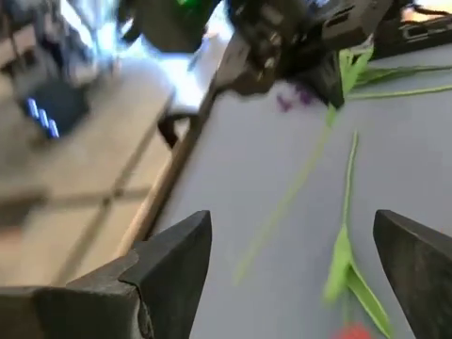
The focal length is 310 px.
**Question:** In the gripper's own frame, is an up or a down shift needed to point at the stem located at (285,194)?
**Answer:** Down

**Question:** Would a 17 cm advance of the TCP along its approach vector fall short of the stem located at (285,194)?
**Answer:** Yep

